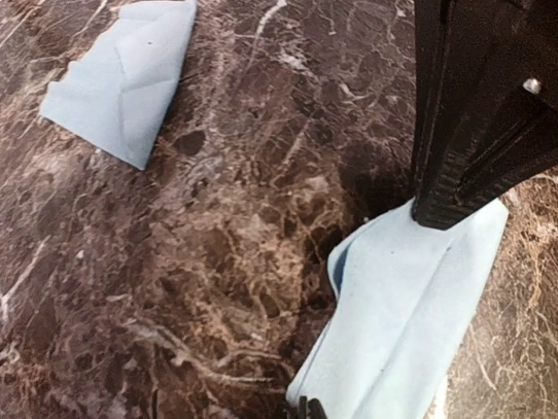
I want to know how far point (289, 149) is from the camera. (in centimeters) around 17.0 centimetres
Measure point (76, 76) to point (113, 201), straight line. (in centimeters) around 11.3 centimetres
Straight-line distance, point (454, 85) to point (375, 99) (centimeters)? around 10.4 centimetres
